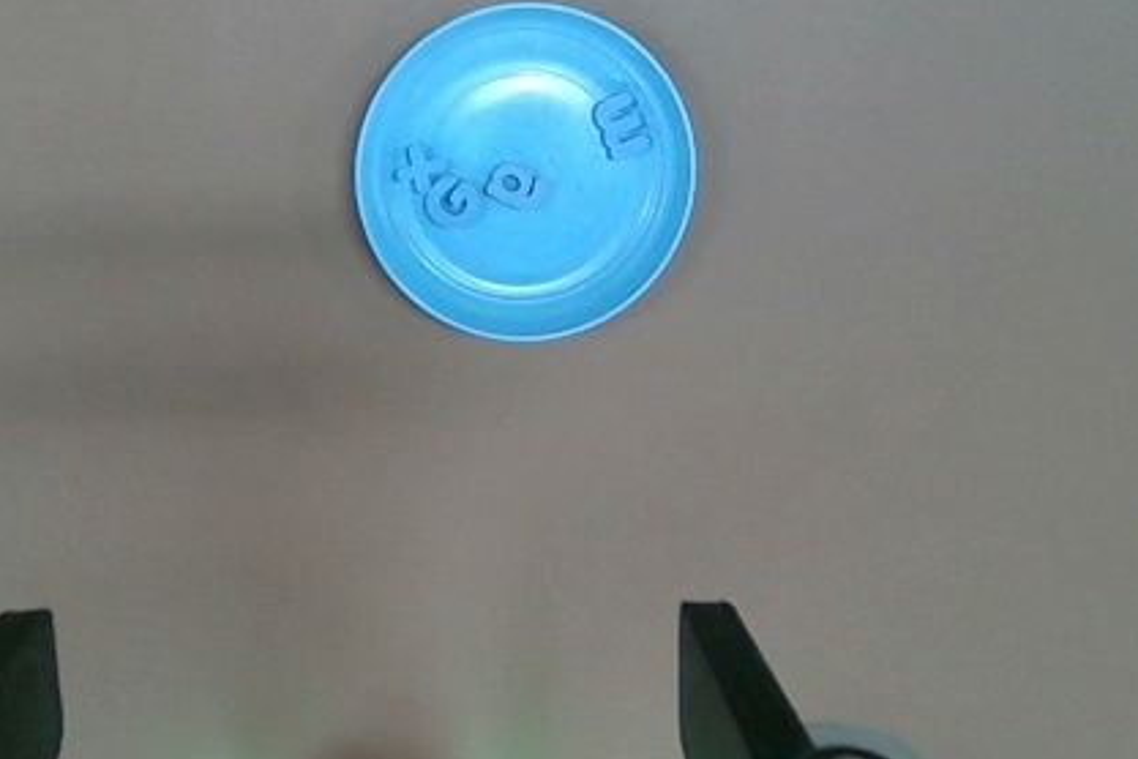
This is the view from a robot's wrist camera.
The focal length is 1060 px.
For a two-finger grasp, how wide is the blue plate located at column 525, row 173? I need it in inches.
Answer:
7.8 in
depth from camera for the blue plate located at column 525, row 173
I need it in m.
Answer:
0.631 m
